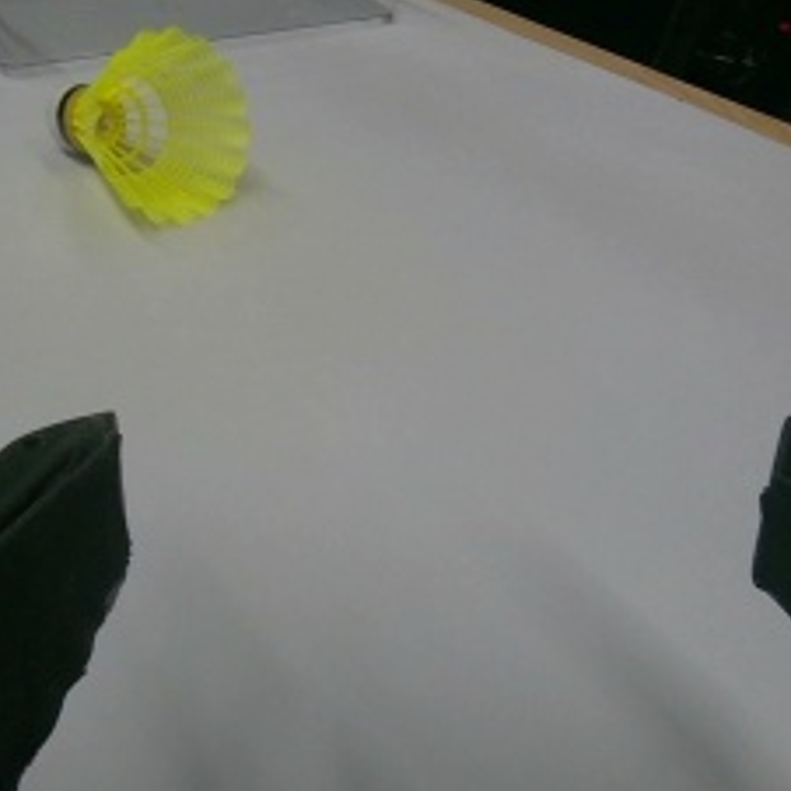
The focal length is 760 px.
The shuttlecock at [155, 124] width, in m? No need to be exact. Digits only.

0.06

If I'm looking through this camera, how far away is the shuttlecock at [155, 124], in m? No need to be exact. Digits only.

0.28

